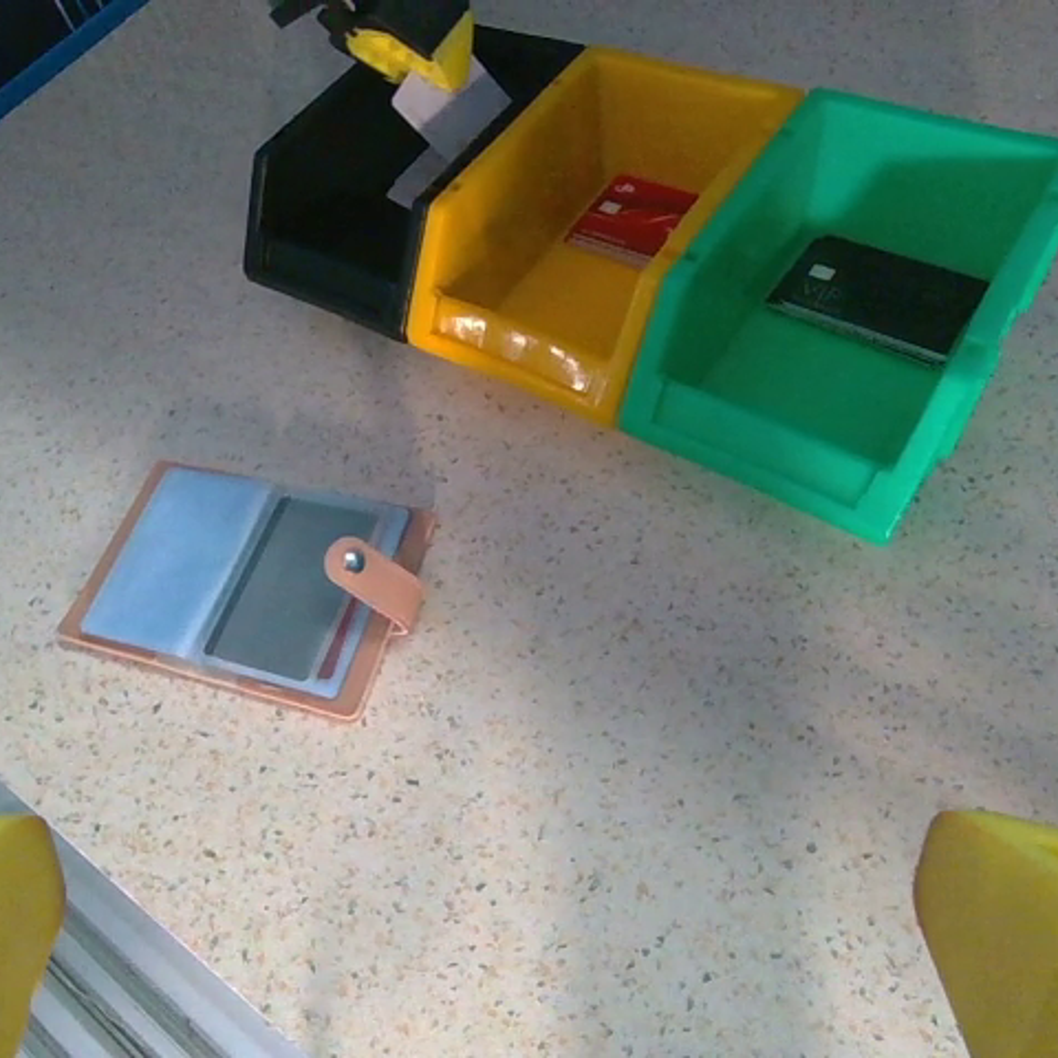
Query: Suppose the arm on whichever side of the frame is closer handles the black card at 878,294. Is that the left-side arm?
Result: no
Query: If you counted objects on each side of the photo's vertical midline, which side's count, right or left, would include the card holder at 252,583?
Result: left
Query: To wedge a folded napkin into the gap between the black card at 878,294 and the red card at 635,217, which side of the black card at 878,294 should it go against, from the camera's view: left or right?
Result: left
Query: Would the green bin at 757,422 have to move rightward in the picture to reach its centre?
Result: no
